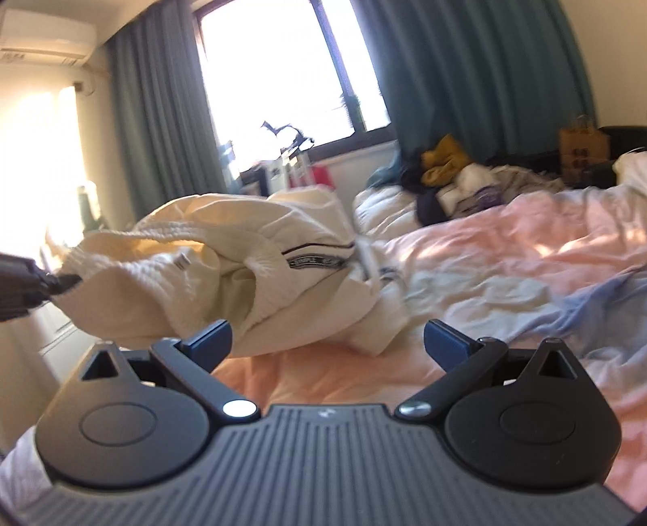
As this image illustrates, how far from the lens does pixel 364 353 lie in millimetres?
344

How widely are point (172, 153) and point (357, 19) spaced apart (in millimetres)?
1422

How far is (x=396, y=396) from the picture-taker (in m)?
0.277

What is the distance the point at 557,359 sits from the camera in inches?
2.63

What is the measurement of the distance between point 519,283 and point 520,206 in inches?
9.66

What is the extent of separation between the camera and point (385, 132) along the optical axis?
5.290 feet

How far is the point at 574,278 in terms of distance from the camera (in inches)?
12.10

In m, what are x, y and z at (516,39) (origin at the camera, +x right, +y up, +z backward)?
(1.044, 1.200, -1.110)

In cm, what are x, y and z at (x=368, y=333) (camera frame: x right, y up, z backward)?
(4.5, -9.0, -33.4)

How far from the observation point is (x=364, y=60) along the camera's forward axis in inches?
60.41

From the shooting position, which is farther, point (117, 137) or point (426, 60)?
point (117, 137)

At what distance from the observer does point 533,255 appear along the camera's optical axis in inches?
15.89

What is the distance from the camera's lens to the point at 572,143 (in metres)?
1.048

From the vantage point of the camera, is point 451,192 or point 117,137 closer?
point 451,192

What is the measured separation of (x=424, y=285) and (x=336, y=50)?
1708 millimetres

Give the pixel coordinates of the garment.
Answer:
(251, 275)

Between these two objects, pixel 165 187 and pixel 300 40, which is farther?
pixel 165 187

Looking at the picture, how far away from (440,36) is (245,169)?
1.441 meters
